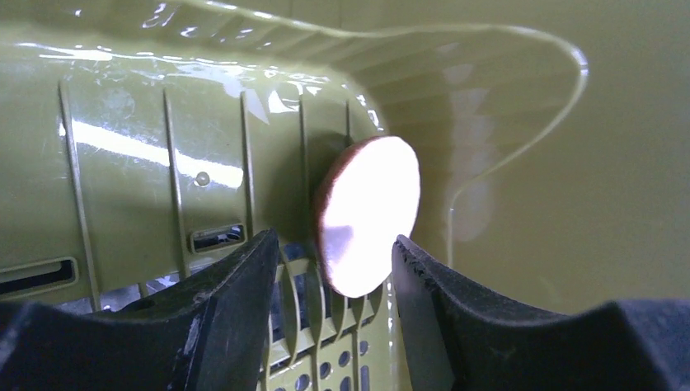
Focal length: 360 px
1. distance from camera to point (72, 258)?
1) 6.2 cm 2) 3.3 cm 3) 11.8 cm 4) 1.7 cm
3)
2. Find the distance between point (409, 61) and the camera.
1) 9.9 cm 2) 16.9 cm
2)
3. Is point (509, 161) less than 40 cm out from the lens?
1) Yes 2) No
1)
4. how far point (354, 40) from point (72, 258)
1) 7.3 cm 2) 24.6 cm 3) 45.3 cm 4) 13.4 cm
4)
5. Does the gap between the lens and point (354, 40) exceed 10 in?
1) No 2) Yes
1)
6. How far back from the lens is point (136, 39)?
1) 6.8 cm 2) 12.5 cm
2)
